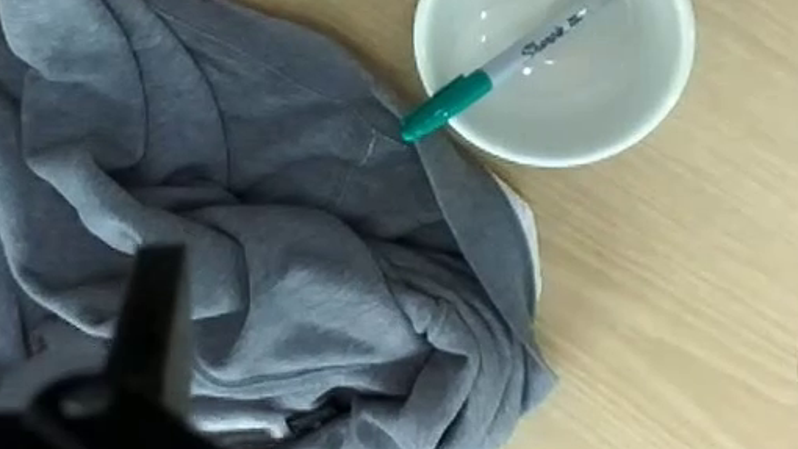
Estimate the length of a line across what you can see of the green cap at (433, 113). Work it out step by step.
Real size ≈ 5.2 cm
Edge pixels: (401, 138), (486, 74)
Size in pixels = √((486 − 401)² + (138 − 74)²) = 106 px
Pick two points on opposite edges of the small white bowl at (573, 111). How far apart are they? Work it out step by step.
Real size ≈ 13.1 cm
Edge pixels: (413, 36), (695, 36)
Size in pixels = 695 − 413 = 282 px
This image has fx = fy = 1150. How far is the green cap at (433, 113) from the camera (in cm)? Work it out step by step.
Depth = focal length × real size ÷ size in pixels = 1150 × 5.2 ÷ 106 = 56.4 cm
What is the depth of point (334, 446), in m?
0.67
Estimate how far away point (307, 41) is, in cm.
62.7
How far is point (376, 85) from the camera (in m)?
0.61
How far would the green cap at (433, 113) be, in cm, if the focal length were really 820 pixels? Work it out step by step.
Depth = focal length × real size ÷ size in pixels = 820 × 5.2 ÷ 106 = 40.2 cm
